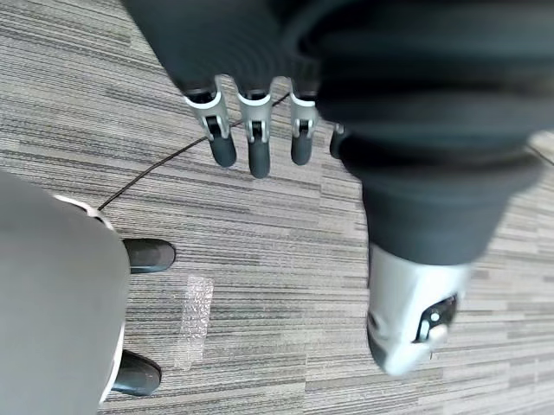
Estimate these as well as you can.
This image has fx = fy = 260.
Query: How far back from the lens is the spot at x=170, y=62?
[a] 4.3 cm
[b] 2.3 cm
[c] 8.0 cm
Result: [c] 8.0 cm
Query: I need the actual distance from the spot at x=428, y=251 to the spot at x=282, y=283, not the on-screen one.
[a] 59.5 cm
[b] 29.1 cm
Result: [a] 59.5 cm
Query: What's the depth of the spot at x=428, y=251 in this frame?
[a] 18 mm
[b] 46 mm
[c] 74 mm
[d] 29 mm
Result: [c] 74 mm
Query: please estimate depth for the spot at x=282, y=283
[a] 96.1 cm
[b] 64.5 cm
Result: [b] 64.5 cm
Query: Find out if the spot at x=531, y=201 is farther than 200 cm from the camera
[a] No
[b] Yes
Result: [a] No
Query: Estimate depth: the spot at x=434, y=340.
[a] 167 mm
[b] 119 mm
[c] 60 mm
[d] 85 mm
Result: [b] 119 mm
